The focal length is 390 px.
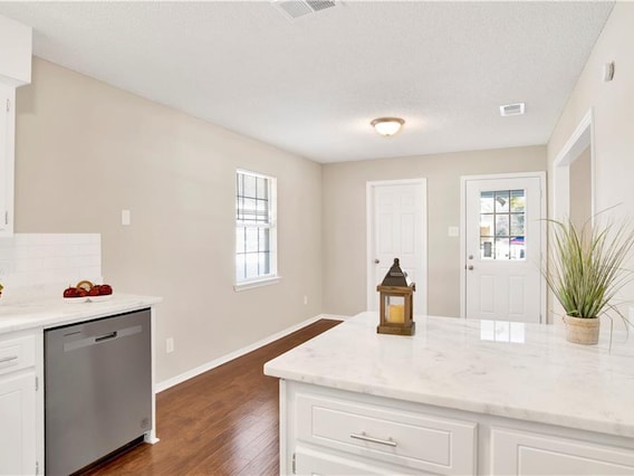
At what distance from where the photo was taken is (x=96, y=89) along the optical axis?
111 inches

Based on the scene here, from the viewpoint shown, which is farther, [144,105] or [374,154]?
[374,154]

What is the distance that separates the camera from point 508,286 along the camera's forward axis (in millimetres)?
4905

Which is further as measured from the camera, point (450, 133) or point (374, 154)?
point (374, 154)

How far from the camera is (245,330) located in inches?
169

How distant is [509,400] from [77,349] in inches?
80.4

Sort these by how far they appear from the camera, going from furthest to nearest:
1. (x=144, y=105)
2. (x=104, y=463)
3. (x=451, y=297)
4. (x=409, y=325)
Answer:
(x=451, y=297), (x=144, y=105), (x=104, y=463), (x=409, y=325)

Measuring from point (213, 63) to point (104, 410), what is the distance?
7.10 ft

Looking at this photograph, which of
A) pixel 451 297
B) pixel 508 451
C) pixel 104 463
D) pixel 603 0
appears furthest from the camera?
pixel 451 297

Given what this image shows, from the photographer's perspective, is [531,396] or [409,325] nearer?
[531,396]

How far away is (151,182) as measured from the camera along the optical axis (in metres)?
3.25

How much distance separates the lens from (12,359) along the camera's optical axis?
5.94 feet

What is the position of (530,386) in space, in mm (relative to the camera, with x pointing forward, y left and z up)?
(1025, -572, -395)

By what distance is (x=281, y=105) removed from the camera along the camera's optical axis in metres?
3.33

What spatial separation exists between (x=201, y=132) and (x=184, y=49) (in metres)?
1.41

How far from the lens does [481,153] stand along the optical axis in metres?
5.03

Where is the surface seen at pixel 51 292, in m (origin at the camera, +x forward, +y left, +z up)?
(2.54, 1.67, -0.34)

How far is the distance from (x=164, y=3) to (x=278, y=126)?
6.80 ft

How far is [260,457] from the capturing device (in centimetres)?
230

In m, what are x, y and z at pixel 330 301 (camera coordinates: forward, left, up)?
(5.98, -0.22, -0.96)

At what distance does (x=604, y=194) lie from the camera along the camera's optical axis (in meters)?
2.06

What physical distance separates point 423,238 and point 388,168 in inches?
44.1

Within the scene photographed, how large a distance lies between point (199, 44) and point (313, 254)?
3779 millimetres
